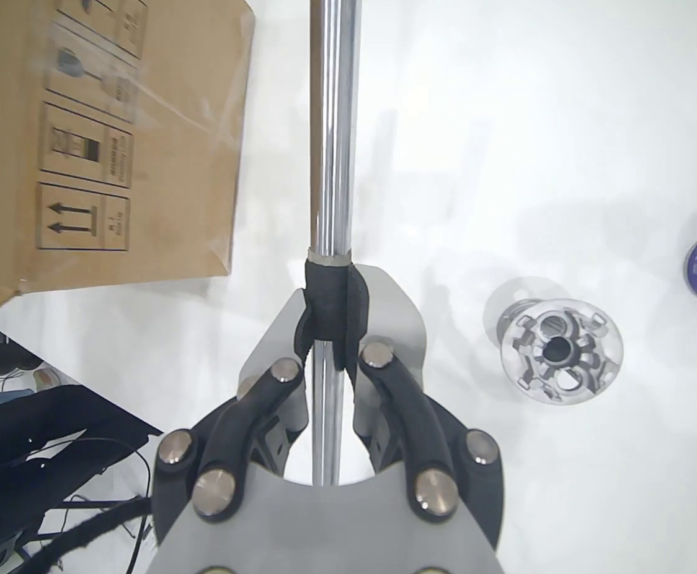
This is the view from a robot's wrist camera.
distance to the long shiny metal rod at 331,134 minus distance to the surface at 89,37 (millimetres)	-41
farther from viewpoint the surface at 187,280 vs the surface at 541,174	surface at 187,280
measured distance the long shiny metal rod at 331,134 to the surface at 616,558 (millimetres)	336
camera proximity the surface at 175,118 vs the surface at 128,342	surface at 175,118
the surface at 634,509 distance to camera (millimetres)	200
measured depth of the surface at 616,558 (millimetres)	205
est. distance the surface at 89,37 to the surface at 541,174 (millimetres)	274
